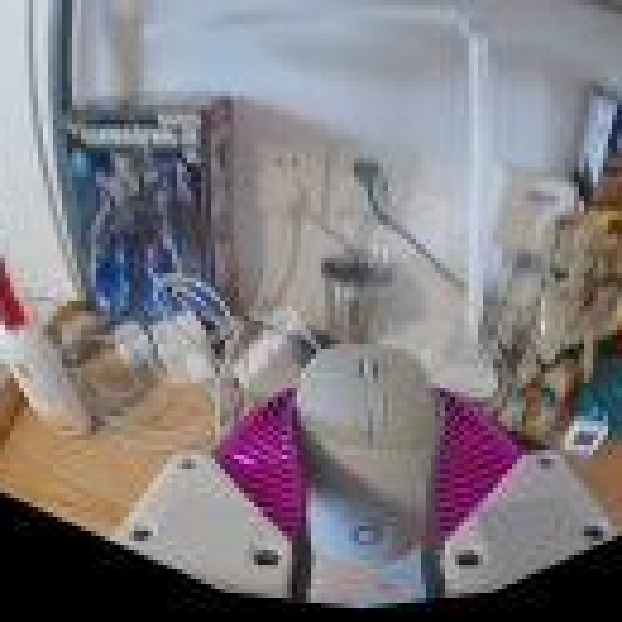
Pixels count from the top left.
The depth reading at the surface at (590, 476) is 44 cm.
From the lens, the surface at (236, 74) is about 47 cm away.
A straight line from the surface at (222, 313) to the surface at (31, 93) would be 47 cm long.
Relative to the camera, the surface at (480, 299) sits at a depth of 54 cm.
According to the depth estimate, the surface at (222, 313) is 61 cm from the camera.
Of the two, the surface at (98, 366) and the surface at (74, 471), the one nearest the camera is the surface at (74, 471).
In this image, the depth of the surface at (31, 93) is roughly 48 cm.
